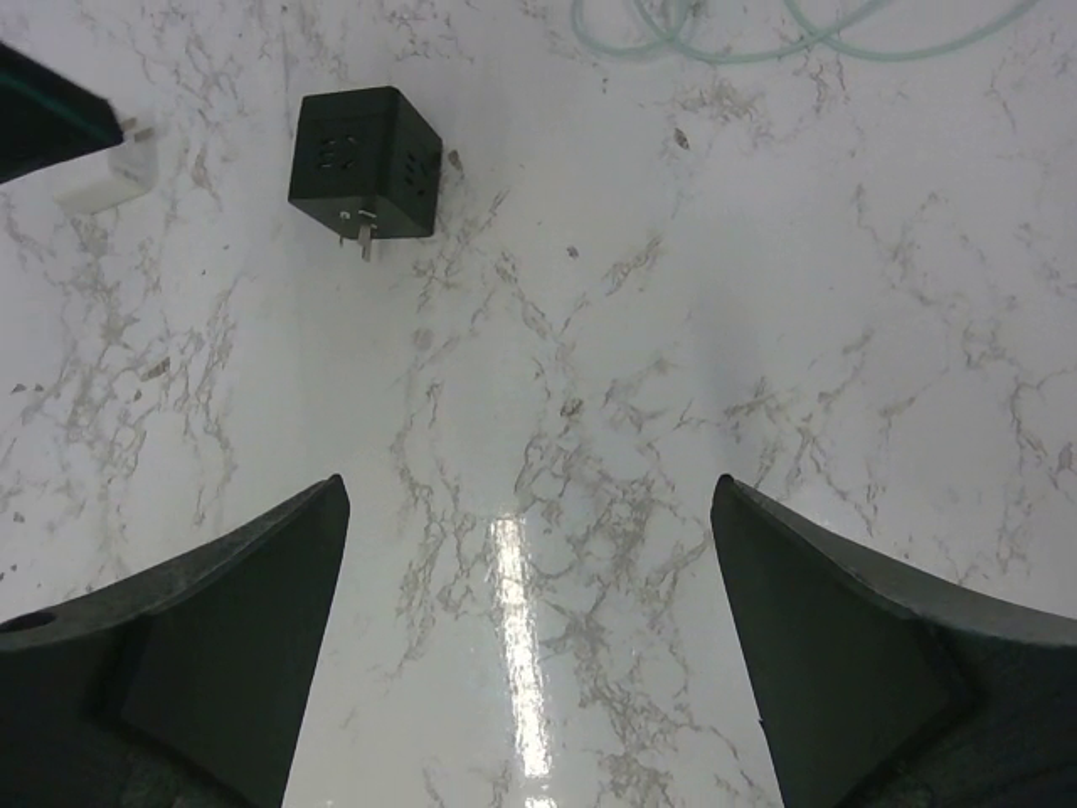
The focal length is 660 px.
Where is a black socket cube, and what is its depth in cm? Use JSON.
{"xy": [367, 152], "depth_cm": 32.8}
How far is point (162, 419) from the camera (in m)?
0.42
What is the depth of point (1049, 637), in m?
0.06
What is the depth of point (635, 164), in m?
0.35
